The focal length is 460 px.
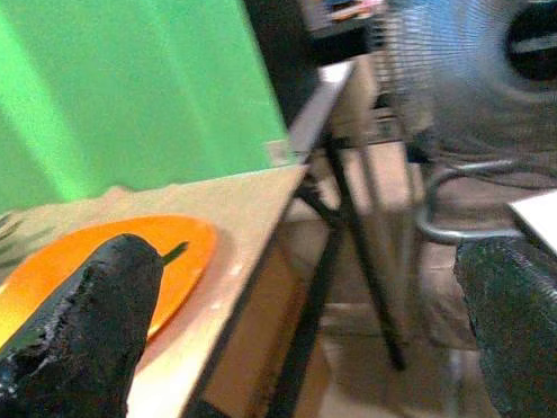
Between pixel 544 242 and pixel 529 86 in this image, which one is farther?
pixel 529 86

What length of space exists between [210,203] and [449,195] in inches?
20.02

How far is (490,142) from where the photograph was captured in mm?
699

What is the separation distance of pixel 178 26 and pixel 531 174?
606 millimetres

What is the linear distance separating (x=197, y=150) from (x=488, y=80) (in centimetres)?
38.8

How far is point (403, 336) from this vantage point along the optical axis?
100.6 cm

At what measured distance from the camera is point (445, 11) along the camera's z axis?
0.589m

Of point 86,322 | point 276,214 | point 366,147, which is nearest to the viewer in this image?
point 86,322

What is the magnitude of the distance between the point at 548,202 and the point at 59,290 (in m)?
0.309

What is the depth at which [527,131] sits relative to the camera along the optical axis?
0.635 m

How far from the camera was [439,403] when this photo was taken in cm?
91.3

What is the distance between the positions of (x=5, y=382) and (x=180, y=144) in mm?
471

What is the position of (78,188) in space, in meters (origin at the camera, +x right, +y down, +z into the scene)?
(-0.269, -0.027, 0.611)

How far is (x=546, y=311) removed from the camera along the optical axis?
0.231 feet

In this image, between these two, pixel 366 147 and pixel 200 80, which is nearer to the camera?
pixel 200 80

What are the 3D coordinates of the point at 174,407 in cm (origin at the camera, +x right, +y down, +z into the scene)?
(-6.2, 11.9, 27.0)

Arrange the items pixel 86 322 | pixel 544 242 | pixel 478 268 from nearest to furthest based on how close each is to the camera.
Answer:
pixel 86 322, pixel 478 268, pixel 544 242

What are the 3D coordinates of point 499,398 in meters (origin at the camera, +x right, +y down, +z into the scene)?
(0.041, 0.036, 0.085)

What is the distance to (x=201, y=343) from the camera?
0.308 metres

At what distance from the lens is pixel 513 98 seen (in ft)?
1.933

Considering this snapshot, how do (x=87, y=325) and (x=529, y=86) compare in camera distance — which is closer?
(x=87, y=325)

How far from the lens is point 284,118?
51.6cm
